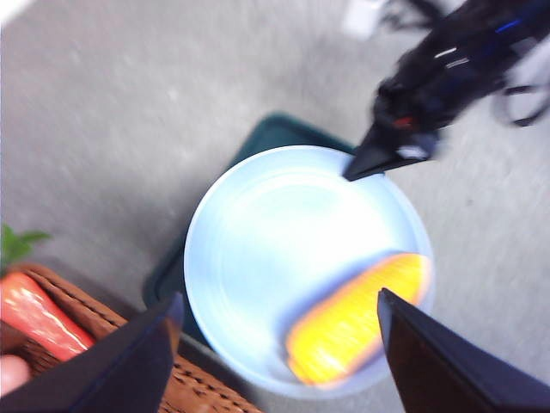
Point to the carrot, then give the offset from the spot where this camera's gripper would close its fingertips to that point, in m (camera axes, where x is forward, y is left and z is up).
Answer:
[34,309], offset (0.204, 0.207, -0.056)

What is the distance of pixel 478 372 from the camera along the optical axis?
0.249 feet

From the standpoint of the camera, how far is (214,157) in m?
0.474

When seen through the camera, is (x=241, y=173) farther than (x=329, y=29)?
No

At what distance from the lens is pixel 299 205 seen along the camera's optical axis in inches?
13.41

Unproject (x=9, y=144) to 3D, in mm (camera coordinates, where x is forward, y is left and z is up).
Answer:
(483, 336, 77)

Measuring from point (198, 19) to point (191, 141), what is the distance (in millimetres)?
208

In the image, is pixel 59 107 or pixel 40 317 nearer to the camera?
pixel 40 317

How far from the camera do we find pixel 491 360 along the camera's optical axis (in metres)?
0.081

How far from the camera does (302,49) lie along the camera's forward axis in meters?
0.543

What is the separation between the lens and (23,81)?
52.4cm

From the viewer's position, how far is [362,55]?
1.764ft

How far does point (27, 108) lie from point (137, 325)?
52.4 centimetres

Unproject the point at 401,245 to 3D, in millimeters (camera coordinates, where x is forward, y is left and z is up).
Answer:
(337, -104, -33)

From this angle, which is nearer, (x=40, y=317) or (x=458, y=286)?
(x=40, y=317)

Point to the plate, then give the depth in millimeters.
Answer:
[284,224], 337 millimeters

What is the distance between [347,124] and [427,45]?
8.42 inches

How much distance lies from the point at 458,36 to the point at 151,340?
267mm

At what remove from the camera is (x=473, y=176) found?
46.1 cm
